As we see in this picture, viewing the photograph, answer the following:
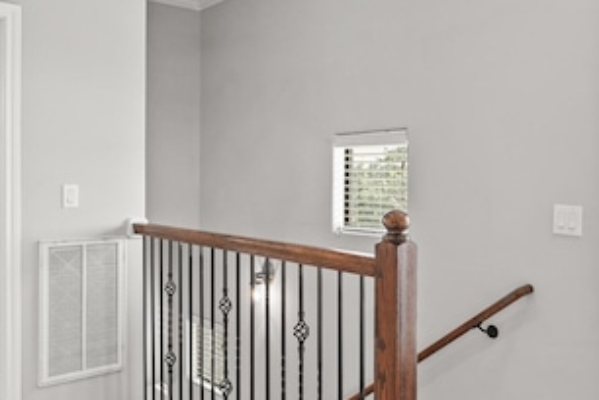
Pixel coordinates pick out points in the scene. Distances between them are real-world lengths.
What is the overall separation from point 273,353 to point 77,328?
4.92 ft

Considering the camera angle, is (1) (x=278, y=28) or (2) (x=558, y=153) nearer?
(2) (x=558, y=153)

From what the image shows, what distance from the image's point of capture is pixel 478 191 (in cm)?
295

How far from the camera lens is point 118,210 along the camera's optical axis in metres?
3.34

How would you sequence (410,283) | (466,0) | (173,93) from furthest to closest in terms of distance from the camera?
(173,93) > (466,0) > (410,283)

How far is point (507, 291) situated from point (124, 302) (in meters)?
1.90

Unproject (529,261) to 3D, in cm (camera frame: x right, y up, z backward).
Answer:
(99, -26, -272)

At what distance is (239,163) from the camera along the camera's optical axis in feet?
15.3

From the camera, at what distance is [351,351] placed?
374 cm

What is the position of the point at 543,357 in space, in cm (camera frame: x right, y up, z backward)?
(102, -65, -265)

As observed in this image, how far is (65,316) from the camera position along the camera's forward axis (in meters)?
3.16

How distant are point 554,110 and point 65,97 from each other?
2.24m

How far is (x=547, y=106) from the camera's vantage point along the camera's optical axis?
2635 mm

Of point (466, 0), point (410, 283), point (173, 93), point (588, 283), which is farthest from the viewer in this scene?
point (173, 93)

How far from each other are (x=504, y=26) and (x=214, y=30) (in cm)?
270

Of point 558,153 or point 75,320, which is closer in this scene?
point 558,153

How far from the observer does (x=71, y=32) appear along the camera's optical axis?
3148mm

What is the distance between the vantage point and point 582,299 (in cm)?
251

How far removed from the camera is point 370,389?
3.31 m

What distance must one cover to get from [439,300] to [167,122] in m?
2.71

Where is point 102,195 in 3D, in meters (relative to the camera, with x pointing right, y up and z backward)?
(-0.98, 0.03, -3.27)

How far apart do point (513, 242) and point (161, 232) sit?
161 cm

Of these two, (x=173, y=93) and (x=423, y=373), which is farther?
(x=173, y=93)
